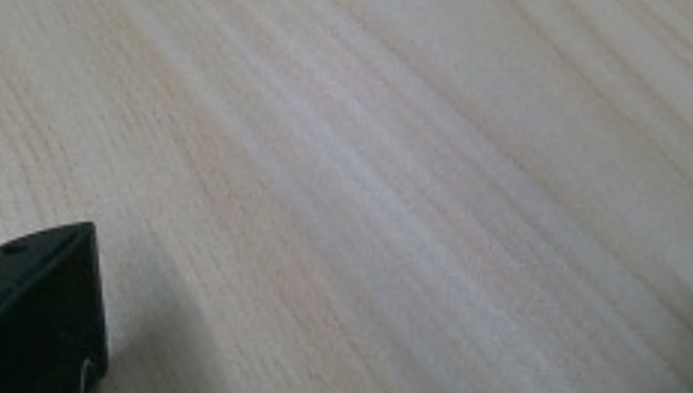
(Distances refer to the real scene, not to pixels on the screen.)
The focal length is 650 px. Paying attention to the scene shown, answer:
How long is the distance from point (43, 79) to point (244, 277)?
0.185 feet

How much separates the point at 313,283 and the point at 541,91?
0.055 metres

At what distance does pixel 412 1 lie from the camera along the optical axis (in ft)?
0.425

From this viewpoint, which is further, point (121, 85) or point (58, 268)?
point (121, 85)

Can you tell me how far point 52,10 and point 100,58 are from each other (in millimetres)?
17

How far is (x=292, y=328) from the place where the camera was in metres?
0.100

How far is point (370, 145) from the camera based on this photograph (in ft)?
0.377

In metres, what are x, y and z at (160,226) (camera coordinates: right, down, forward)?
(-0.031, 0.005, 0.109)

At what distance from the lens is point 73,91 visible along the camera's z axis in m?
0.121

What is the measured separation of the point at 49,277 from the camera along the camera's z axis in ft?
0.228

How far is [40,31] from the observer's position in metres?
0.128

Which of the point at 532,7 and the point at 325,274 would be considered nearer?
the point at 325,274

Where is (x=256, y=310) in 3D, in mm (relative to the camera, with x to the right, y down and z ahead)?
(-14, 18, 102)

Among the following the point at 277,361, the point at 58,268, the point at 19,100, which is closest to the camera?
the point at 58,268

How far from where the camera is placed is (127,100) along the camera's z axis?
120 millimetres

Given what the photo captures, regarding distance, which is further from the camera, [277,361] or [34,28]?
[34,28]

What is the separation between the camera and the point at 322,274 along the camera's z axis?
4.11 inches

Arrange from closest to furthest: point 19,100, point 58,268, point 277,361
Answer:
point 58,268, point 277,361, point 19,100

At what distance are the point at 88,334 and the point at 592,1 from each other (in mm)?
110

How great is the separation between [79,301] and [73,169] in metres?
0.044

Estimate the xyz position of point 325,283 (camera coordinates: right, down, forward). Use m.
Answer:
(-0.003, 0.014, 0.104)

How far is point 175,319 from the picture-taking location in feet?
0.333
